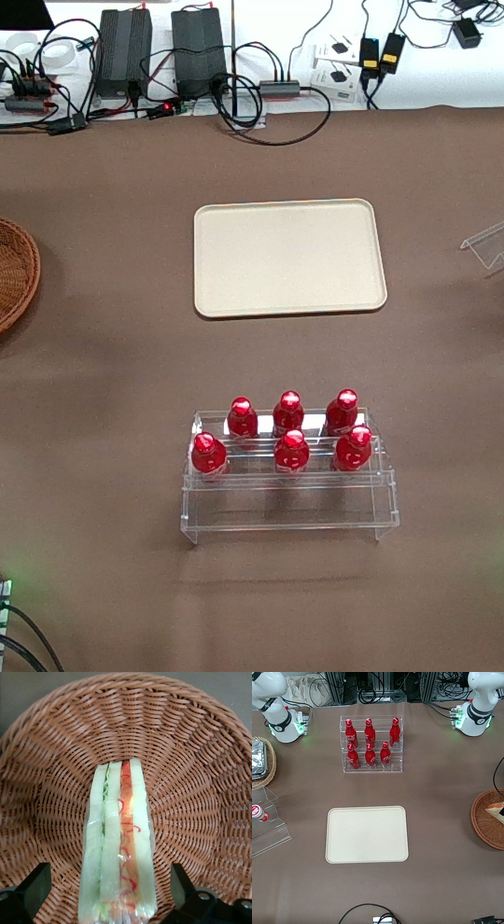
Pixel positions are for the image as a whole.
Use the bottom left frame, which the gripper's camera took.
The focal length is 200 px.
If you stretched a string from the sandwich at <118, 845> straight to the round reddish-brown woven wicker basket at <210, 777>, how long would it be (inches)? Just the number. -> 5.9
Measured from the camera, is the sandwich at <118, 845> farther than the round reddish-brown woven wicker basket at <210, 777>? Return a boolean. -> false
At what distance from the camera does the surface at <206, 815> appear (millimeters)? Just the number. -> 236
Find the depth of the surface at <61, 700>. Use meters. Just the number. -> 0.187
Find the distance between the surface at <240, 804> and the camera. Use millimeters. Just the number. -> 220
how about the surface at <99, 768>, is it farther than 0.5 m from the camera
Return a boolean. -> false
